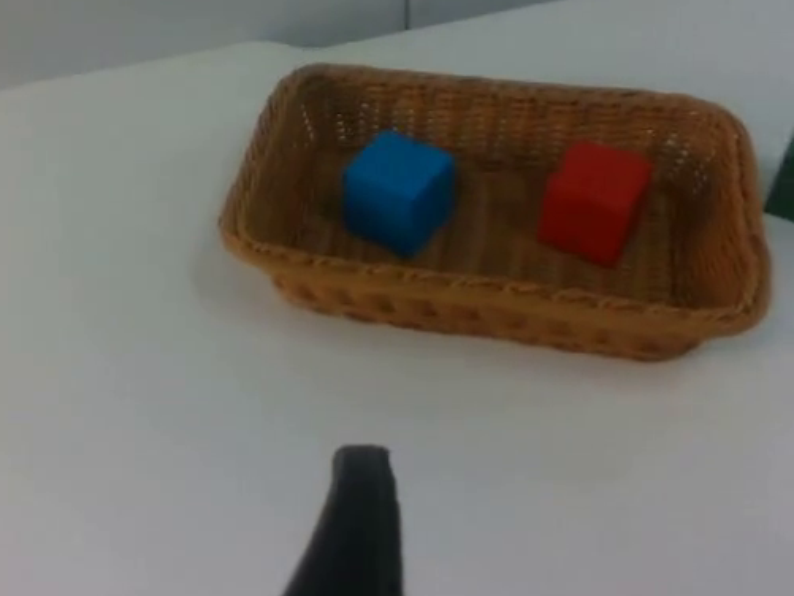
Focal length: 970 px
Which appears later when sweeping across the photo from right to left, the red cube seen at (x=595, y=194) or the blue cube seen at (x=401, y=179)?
the blue cube
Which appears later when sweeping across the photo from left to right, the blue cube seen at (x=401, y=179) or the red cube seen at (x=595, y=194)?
the red cube
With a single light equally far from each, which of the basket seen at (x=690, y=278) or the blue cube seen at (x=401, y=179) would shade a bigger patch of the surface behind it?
the basket
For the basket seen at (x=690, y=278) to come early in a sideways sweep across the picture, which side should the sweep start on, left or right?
right
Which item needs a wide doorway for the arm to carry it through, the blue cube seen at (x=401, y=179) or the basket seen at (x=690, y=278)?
the basket
